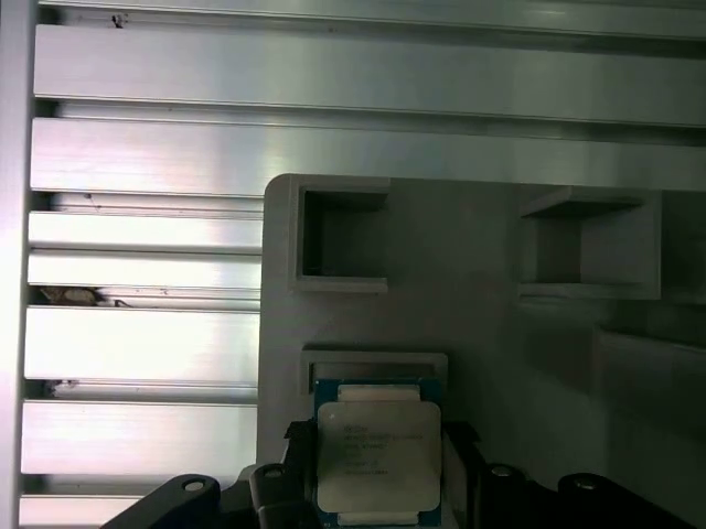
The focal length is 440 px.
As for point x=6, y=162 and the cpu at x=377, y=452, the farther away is point x=6, y=162.
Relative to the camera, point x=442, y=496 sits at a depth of 15 centimeters.
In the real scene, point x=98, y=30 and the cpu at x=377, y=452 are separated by 20 centimeters, point to point.
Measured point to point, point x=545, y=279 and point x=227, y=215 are 14 centimeters apart.
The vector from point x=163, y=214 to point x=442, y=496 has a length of 15 centimeters.
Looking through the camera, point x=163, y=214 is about 19 centimeters away.
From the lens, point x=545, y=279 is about 18 centimeters away.
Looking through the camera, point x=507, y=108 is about 19 centimeters away.
